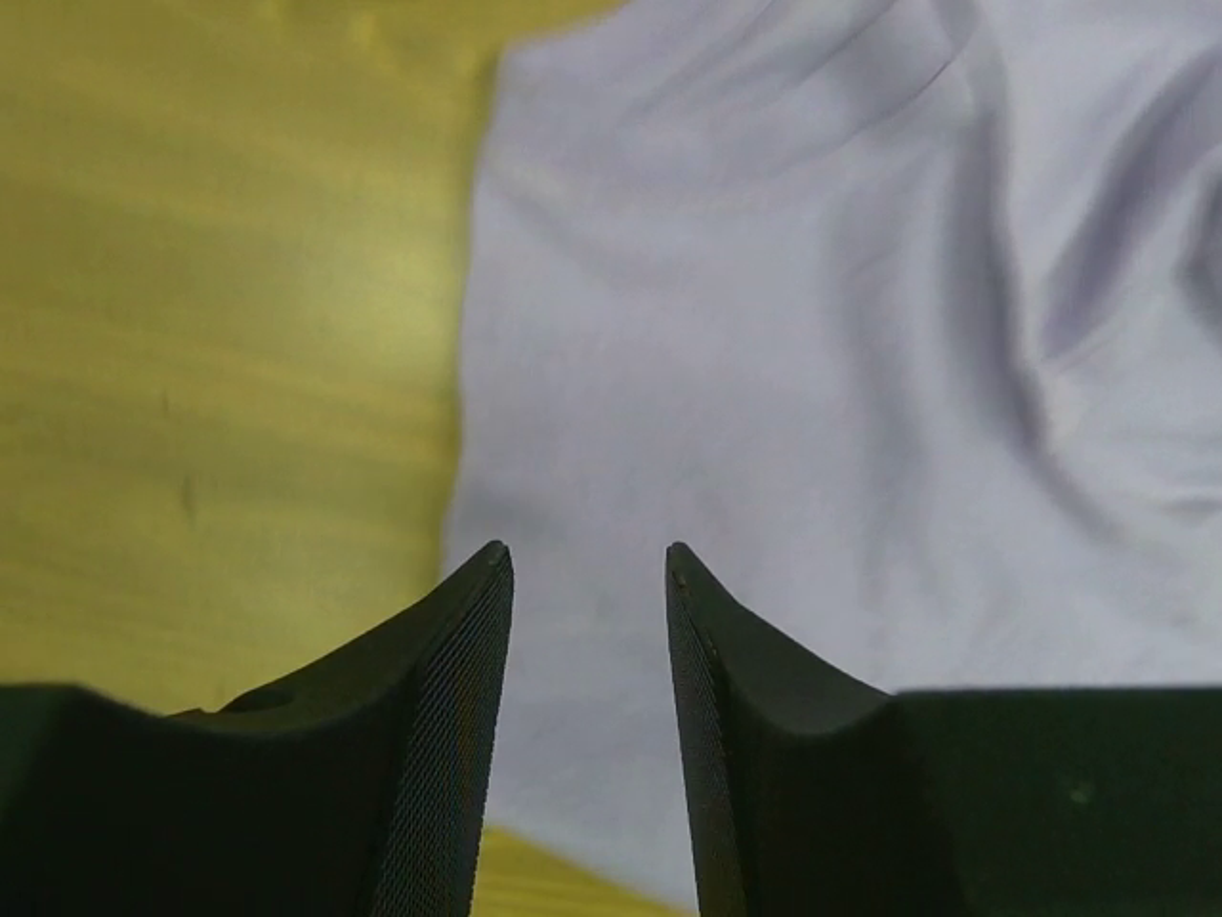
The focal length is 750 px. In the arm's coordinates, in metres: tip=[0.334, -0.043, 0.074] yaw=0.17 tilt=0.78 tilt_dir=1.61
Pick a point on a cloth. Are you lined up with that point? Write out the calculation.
Cloth: at (846, 304)
Spot straight below the gripper: (565, 511)
Offset right in the picture: about 0.081 m
Offset up in the picture: about 0.058 m
Picture right, in the arm's axes = (cos(yaw), sin(yaw)) = (cos(0.17), sin(0.17)) = (0.986, 0.169)
Picture up, in the arm's axes = (-sin(yaw), cos(yaw)) = (-0.169, 0.986)
Move = offset right * picture right + offset up * picture up = 0.081 * (0.986, 0.169) + 0.058 * (-0.169, 0.986) = (0.070, 0.071) m
Goal = tip + move = (0.334, -0.043) + (0.070, 0.071) = (0.404, 0.028) m
Distance to move = sqrt(0.070^2 + 0.071^2) = 0.100 m
Lined up (within 0.02 m)? 0.100 >= 0.02, so no
